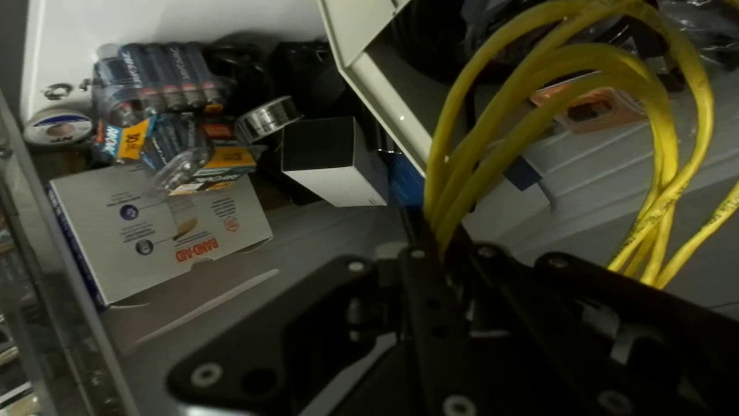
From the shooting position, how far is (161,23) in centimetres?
29.2

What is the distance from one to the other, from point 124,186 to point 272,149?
0.127 metres

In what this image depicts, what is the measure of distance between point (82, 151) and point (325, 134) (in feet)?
0.665

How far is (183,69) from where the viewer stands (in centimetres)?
31.3

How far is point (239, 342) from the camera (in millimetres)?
88

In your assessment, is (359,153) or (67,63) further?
(359,153)

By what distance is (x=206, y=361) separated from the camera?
0.083m

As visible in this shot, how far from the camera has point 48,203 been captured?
1.020ft

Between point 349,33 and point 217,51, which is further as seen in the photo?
point 217,51

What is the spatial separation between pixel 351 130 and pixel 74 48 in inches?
7.75

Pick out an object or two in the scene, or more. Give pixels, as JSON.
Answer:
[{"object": "white box", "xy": [168, 225]}]

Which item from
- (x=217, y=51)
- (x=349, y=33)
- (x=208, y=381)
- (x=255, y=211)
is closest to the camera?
(x=208, y=381)

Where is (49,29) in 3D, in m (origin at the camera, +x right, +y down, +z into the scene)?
(-0.195, -0.109, 0.258)

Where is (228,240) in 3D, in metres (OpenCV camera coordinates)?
(-0.134, 0.029, 0.402)

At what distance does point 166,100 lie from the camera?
304 millimetres

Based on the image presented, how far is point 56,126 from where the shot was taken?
1.065ft

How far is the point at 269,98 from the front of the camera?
36.5cm

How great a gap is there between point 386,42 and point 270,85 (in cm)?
11.8
